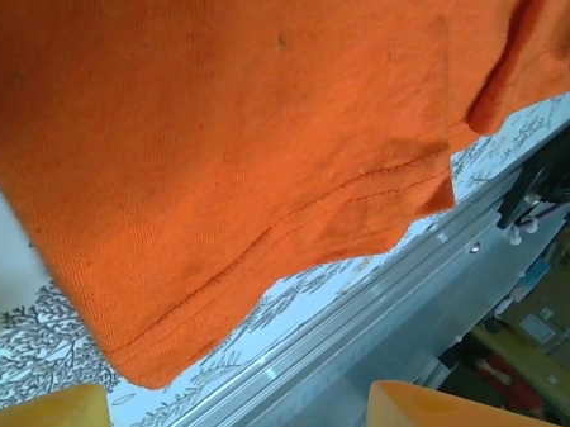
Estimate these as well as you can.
1. tool tip to the orange cloth near 209,108, distance please
A: 9.0 centimetres
B: 5.6 centimetres
B
